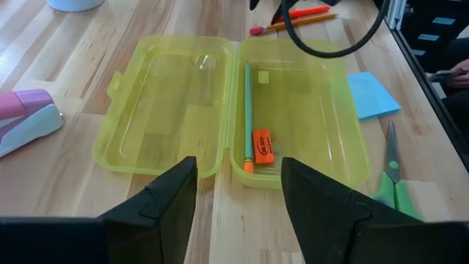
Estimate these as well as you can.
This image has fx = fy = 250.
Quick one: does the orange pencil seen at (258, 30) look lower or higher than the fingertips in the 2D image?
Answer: Higher.
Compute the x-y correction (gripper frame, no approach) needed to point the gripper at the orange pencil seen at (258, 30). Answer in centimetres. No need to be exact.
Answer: Right: 5 centimetres, up: 6 centimetres.
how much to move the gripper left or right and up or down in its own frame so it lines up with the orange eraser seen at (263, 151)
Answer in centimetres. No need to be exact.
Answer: Right: 4 centimetres, down: 7 centimetres.
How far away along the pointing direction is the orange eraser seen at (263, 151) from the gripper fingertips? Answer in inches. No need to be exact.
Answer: 7 inches.
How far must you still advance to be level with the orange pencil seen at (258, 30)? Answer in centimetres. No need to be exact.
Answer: 36 centimetres.
